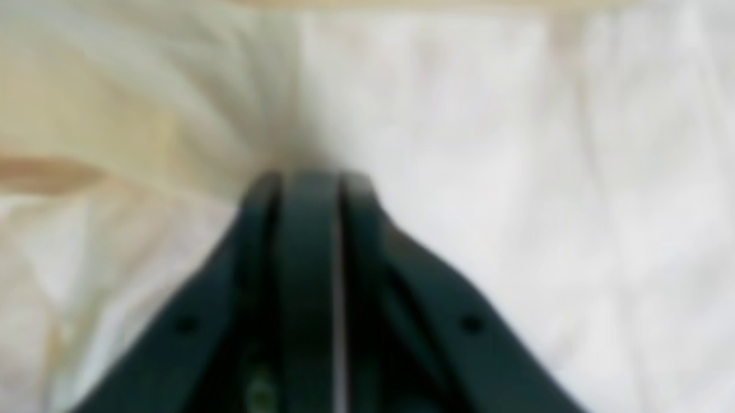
I'm checking: the point at column 395, row 296 further than 6 in from the camera? True or false?

false

Along the viewing direction, how far away is the point at column 409, row 292 in inches? Leave out the unit.

3.7

Does the point at column 507, row 358 or the point at column 663, row 98 sit farther from the camera?

point at column 663, row 98

How far are the point at column 409, row 292 and the point at column 418, row 27 from each other in inches? Leave out the unit.

3.0

Depth to the point at column 418, row 27, please. Report lengths in inches. Leave out the unit.

6.0

camera to the point at column 529, row 286 distance pls
Report lengths in inches. Leave out the unit.

5.8

